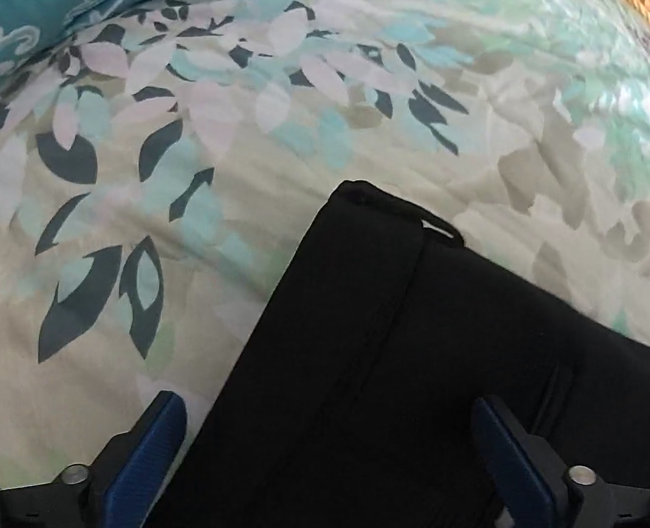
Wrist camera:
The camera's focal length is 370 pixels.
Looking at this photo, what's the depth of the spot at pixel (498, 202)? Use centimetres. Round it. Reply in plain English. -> The spot at pixel (498, 202) sits about 20 cm away.
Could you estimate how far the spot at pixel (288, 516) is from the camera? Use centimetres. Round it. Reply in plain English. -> That's 9 cm.
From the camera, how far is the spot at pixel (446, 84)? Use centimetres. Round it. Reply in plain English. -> It's about 23 cm away.
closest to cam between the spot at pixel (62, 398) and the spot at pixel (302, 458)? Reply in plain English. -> Looks like the spot at pixel (302, 458).
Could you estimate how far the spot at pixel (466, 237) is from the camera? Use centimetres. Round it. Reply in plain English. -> I'd say 18 cm.
